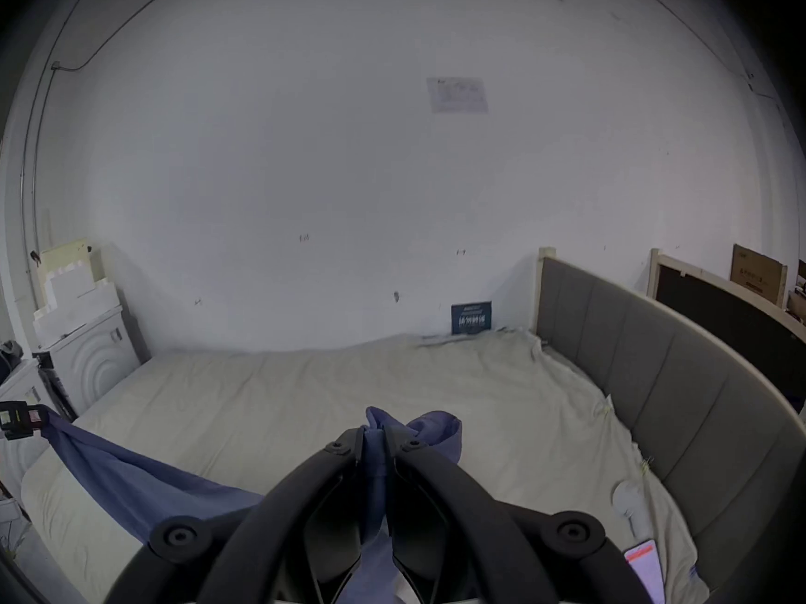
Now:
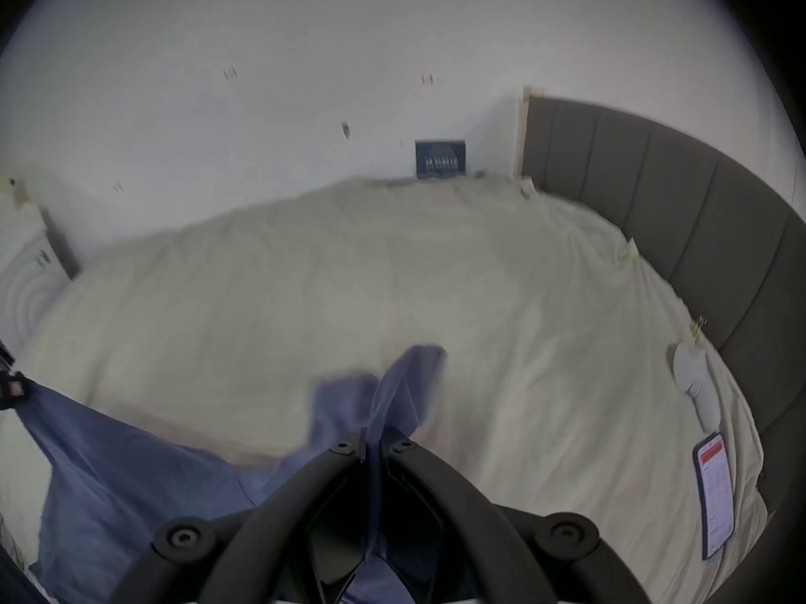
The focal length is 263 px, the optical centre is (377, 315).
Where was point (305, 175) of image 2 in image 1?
[361, 328]
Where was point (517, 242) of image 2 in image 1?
[515, 412]
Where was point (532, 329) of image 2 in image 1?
[508, 482]
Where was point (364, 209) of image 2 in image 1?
[409, 376]
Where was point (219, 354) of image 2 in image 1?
hidden
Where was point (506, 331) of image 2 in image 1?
[490, 484]
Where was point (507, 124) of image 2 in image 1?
[526, 280]
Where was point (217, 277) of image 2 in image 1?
[301, 423]
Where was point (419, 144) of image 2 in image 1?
[454, 307]
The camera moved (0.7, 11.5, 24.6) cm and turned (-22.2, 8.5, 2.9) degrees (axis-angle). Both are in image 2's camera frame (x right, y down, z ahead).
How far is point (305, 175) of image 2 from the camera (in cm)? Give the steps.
Same point in image 1: (361, 328)
Lens distortion: too large to triangulate
Depth by eye ≈ 79.8 cm
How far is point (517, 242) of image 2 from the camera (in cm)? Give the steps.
Same point in image 1: (515, 412)
Lens distortion: too large to triangulate
Depth by eye ≈ 41.8 cm
